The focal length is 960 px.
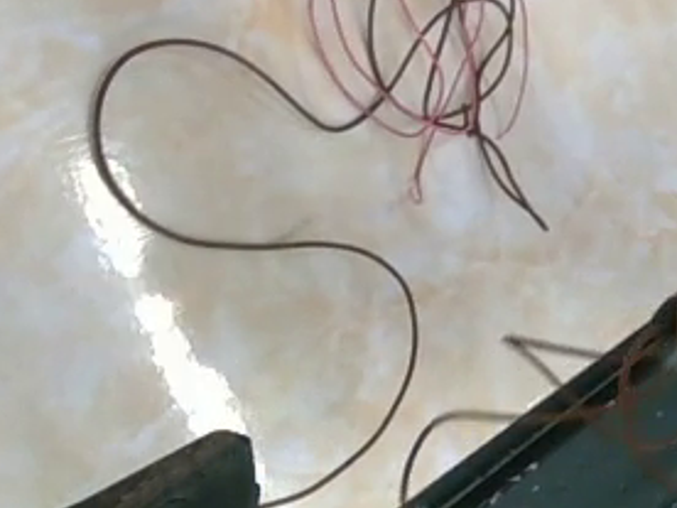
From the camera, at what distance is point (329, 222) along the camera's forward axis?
0.34 m

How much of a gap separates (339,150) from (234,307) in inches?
2.73

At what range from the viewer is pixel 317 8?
1.147ft

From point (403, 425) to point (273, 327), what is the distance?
0.208ft

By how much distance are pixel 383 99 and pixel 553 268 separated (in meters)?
0.10

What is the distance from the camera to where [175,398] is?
12.12 inches

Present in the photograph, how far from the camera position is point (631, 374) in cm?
42.0

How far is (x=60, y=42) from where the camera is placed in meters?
0.30

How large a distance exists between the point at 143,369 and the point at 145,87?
8.6cm

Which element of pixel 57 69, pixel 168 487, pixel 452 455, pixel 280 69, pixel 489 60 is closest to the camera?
pixel 168 487

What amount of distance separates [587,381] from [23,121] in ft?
0.80

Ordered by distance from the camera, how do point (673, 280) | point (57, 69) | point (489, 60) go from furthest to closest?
point (673, 280), point (489, 60), point (57, 69)

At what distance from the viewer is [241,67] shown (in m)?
0.33

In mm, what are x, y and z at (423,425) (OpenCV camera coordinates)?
(32, 64, 356)

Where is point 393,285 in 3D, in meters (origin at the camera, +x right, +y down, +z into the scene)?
(0.021, 0.012, 0.356)

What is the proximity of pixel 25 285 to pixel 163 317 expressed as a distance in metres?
0.04

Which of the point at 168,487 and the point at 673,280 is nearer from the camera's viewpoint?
the point at 168,487

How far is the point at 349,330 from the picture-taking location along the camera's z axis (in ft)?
1.13

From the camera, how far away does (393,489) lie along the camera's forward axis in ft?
1.14

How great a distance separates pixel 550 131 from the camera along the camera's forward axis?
40.7cm

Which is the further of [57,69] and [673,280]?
[673,280]

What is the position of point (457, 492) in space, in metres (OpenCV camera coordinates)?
(0.045, 0.092, 0.363)
